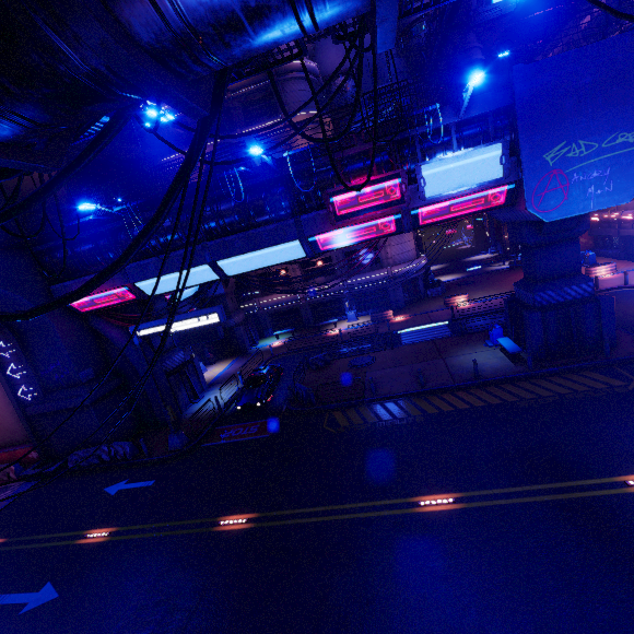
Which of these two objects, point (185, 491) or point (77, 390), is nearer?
point (185, 491)

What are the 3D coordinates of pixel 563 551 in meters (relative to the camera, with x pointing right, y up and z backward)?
(6.45, -6.14, -8.75)

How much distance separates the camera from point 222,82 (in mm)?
3454

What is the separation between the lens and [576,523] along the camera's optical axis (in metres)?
9.39

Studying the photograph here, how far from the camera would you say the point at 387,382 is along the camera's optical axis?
20.9m

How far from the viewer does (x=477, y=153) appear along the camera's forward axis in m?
14.6

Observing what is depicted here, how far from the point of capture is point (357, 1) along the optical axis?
224cm

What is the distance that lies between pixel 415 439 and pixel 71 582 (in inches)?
547

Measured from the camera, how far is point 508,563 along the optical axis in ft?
29.0

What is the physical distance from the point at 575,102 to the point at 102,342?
90.4 ft

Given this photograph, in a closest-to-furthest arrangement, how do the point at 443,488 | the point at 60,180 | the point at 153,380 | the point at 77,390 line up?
the point at 60,180
the point at 443,488
the point at 153,380
the point at 77,390

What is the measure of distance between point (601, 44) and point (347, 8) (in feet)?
56.6

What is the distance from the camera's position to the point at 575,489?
1046cm

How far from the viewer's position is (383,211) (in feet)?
52.3

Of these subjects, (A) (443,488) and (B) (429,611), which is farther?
(A) (443,488)

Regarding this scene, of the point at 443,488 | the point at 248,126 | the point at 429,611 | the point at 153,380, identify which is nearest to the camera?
the point at 429,611

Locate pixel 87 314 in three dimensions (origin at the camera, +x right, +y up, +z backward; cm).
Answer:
(-1419, 12, -2216)

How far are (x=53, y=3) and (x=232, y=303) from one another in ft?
121

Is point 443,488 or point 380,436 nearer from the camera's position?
point 443,488

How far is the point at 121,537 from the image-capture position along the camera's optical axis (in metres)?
14.0

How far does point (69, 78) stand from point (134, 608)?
13938mm

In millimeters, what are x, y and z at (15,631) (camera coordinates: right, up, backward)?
(-9495, -9936, -10967)

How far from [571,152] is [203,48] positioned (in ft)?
55.6
